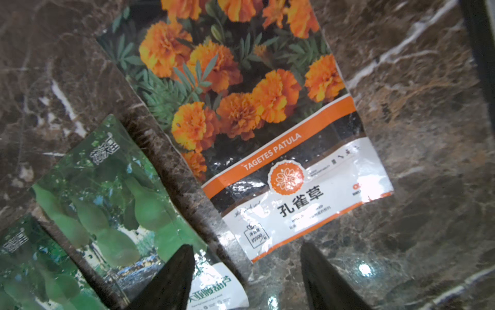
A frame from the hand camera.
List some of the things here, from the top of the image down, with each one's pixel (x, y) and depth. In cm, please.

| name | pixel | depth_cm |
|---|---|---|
| orange flower seed packet | [252, 95] | 11.1 |
| green gourd seed packet | [105, 195] | 13.5 |

